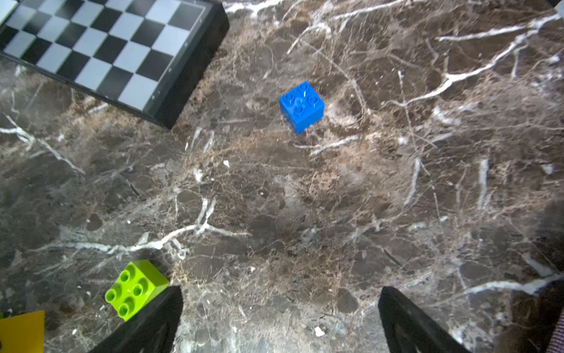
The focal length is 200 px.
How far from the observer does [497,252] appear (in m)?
0.155

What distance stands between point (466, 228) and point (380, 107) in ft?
0.399

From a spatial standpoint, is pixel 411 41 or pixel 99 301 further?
pixel 411 41

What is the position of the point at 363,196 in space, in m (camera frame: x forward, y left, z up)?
(0.177, -0.075, -0.013)

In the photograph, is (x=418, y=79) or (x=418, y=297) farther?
(x=418, y=79)

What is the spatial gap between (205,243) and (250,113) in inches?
5.13

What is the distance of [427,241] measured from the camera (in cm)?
16.2

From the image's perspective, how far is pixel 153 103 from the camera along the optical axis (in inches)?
7.67

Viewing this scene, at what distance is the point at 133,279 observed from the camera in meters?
0.162

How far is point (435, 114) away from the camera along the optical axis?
189 mm

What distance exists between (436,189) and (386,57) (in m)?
0.136

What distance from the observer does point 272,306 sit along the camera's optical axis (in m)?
0.164

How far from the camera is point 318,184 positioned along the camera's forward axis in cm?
18.5

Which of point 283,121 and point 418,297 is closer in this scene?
point 418,297

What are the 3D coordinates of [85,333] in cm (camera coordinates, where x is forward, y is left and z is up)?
(17.5, 17.1, -12.6)

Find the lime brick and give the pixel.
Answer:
(135,289)

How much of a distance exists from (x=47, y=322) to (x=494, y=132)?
1.436ft

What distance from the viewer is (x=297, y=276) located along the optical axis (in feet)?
0.548
